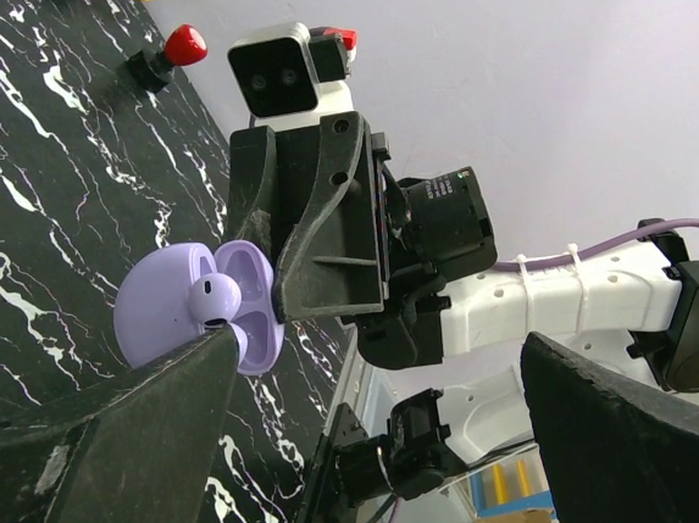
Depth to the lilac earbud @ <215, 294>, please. 0.145 m
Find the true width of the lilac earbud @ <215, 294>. 0.016 m
